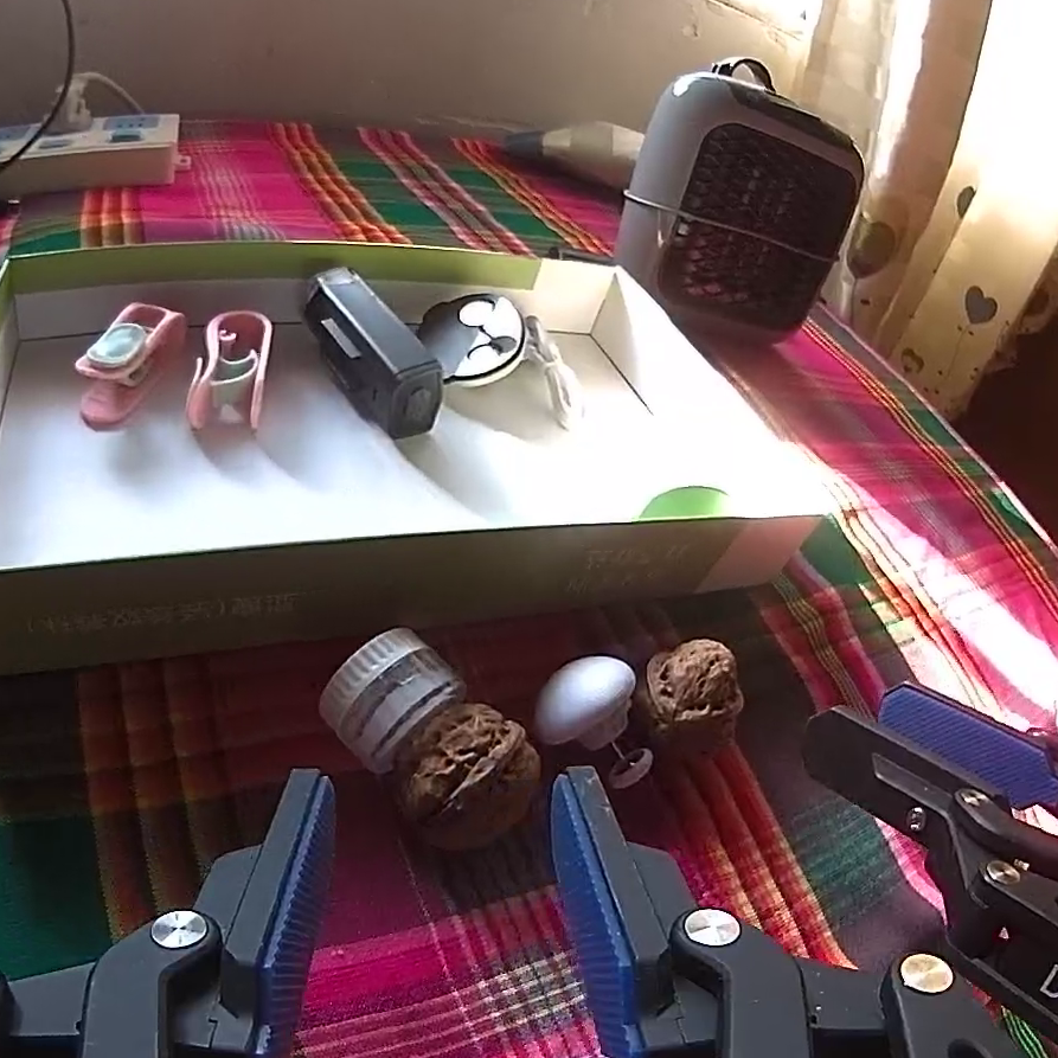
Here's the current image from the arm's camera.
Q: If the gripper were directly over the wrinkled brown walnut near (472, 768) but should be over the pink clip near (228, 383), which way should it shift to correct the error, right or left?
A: Left.
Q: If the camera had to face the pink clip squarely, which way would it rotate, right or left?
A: Left.
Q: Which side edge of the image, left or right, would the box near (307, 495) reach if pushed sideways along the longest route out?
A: Right.
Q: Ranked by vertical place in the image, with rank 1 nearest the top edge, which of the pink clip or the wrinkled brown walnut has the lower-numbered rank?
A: The pink clip.
